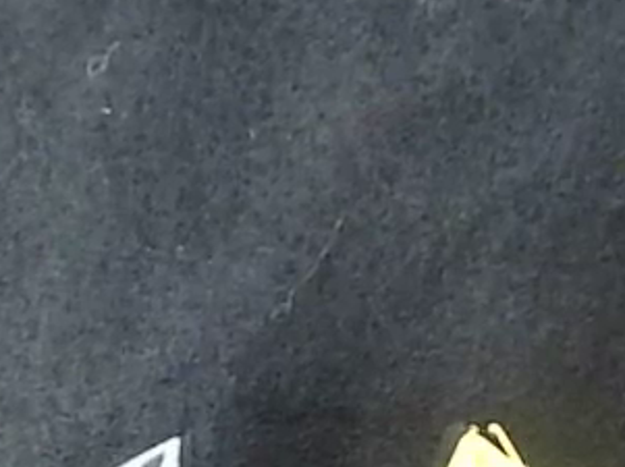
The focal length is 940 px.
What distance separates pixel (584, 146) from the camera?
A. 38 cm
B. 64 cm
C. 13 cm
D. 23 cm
C
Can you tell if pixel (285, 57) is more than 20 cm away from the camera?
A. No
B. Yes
A
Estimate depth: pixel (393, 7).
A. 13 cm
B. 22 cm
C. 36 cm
A
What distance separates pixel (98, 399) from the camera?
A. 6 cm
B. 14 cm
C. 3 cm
B
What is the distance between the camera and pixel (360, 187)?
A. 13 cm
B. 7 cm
A
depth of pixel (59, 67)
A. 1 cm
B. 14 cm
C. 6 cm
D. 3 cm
B
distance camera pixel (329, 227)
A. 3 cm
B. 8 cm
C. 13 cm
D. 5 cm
C
